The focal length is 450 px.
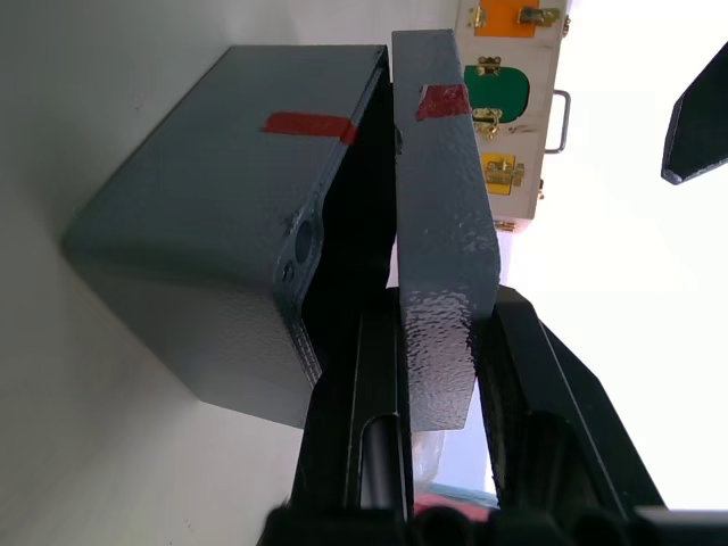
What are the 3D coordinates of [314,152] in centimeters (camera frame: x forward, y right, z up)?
(8.8, -1.0, 2.3)

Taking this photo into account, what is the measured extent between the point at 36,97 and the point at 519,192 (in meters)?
0.505

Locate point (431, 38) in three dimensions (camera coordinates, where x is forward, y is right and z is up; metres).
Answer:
(0.116, 0.017, 0.061)

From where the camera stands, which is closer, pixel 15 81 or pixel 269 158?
pixel 15 81

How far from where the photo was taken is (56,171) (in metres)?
0.072

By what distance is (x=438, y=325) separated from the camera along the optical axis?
78mm

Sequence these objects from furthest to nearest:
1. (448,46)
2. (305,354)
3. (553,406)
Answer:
(448,46) > (305,354) > (553,406)

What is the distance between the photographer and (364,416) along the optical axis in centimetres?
6.3

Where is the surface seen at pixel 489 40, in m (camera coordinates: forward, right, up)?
(0.523, 0.147, 0.274)

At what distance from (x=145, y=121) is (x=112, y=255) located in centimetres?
3.2

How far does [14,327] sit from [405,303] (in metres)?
0.062

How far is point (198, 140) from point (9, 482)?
0.069 metres

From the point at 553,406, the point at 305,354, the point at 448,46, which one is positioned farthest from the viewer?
the point at 448,46

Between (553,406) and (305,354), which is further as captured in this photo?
(305,354)

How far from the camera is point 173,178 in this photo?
83mm

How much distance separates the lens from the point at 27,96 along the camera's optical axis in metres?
0.065

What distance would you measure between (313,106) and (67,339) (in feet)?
0.217

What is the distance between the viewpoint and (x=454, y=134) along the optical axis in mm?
89

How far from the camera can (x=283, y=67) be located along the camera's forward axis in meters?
0.108

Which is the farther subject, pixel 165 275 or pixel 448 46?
pixel 448 46

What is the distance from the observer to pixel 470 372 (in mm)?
88

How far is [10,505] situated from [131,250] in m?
0.047

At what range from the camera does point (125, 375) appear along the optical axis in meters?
0.094
